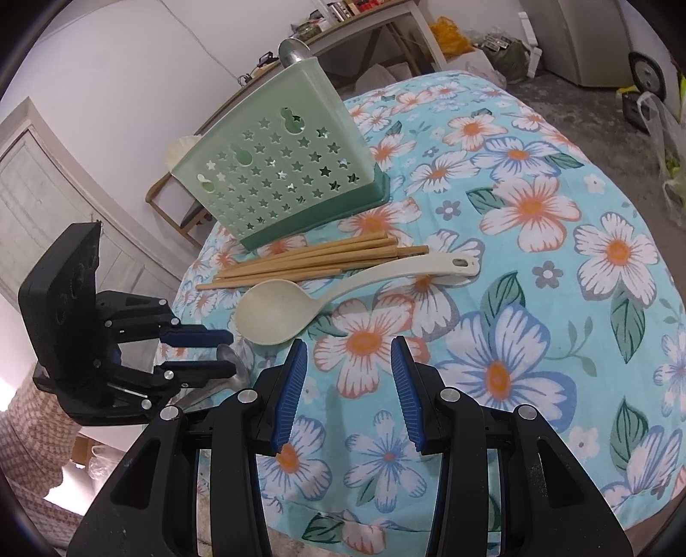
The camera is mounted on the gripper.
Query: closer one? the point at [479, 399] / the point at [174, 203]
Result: the point at [479, 399]
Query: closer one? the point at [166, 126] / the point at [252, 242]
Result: the point at [252, 242]
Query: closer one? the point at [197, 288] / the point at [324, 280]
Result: the point at [324, 280]
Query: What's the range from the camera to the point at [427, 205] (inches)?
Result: 7.5 inches
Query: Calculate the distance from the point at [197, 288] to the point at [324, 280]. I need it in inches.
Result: 8.9 inches
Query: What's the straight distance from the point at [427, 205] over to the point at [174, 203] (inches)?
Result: 68.7 inches
